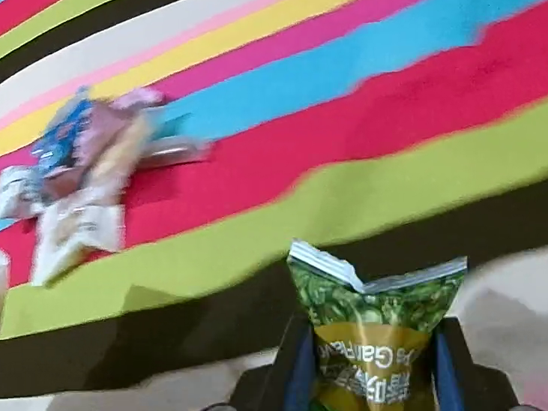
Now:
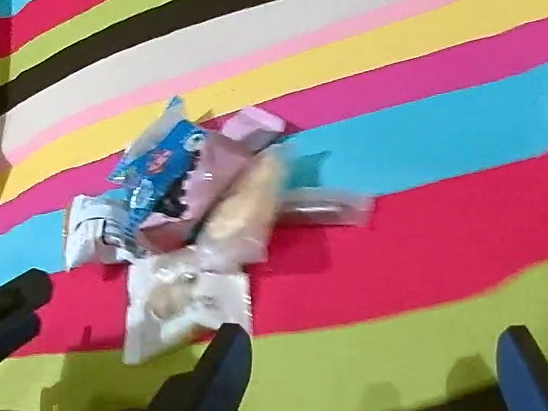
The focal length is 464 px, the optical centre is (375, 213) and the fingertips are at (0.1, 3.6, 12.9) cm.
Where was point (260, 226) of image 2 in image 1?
[127, 164]
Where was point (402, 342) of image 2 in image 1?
[222, 238]
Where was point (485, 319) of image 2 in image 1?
[286, 214]
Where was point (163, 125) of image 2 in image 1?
[70, 105]
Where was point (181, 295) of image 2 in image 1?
[72, 225]
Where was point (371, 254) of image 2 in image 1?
[208, 180]
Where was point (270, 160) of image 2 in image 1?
[141, 118]
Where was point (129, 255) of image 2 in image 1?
[41, 206]
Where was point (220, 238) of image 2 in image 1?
[98, 176]
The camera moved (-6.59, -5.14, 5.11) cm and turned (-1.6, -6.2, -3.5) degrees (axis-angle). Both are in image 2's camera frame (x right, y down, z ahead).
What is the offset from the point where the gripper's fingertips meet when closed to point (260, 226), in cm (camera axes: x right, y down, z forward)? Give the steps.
In image 1: (127, 164)
Lens distortion: too large to triangulate
Estimated depth ≈ 21.0 cm
Right of the camera = (x - centre x) * depth / focal length = (260 - 375) * 21.0 / 464 = -5.2 cm
Down from the camera = (y - centre y) * depth / focal length = (226 - 213) * 21.0 / 464 = 0.6 cm
From the fingertips = (right, down, depth) - fingertips = (-5.2, 0.6, 21.0) - (0.1, 3.6, 12.9) = (-5.3, -3.0, 8.1) cm
Is that point where the fingertips would close? no
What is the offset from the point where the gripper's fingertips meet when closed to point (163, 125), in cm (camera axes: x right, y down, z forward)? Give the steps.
In image 1: (70, 105)
Lens distortion: too large to triangulate
Estimated depth ≈ 27.3 cm
Right of the camera ≈ -13.7 cm
Down from the camera ≈ -5.7 cm
From the fingertips = (right, down, depth) - fingertips = (-13.7, -5.7, 27.3) - (0.1, 3.6, 12.9) = (-13.8, -9.3, 14.4) cm
Is that point where the fingertips would close? no
